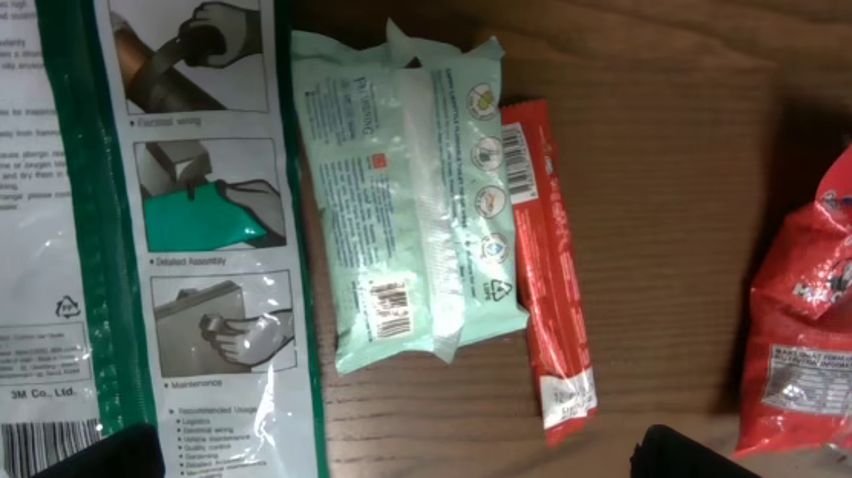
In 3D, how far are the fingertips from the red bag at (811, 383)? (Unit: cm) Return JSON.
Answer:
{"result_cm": 24.5}
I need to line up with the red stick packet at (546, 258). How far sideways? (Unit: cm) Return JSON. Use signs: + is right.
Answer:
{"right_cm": 6.5}
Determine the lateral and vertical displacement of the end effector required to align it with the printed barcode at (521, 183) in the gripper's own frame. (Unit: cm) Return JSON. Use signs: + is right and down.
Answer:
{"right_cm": 5.2, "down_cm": -1.7}
